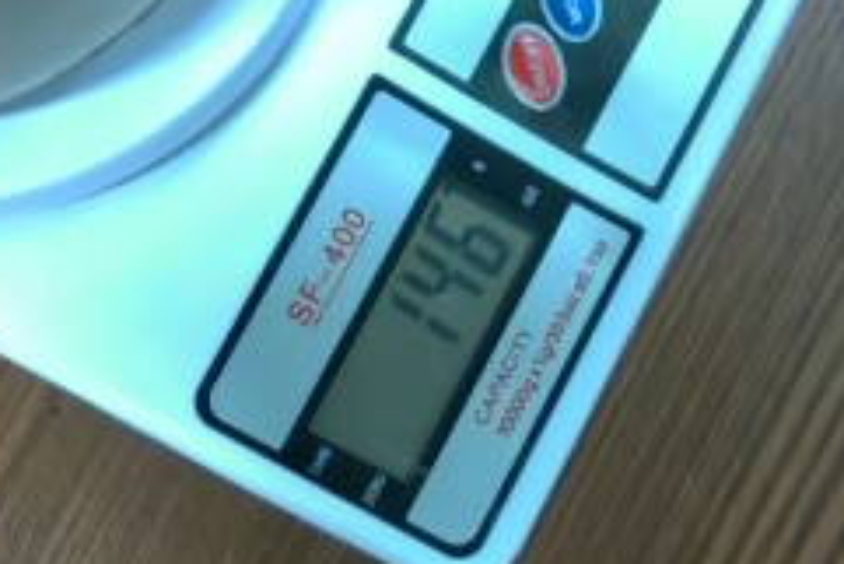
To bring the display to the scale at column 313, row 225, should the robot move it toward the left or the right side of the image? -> left
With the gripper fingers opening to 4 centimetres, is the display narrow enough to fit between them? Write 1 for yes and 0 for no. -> 1
